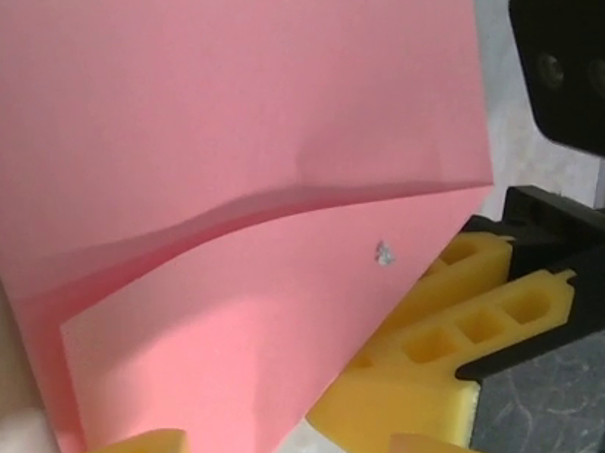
(1) Range to pixel 156,62? Tell me briefly.
Solution: Approximately 0.102 metres.
(2) From the viewpoint of this shot, is pixel 530,181 under 0.6 metres away?
Solution: yes
(3) i need the depth for pixel 132,450
Answer in a sentence.
Solution: It's about 0.080 metres away.
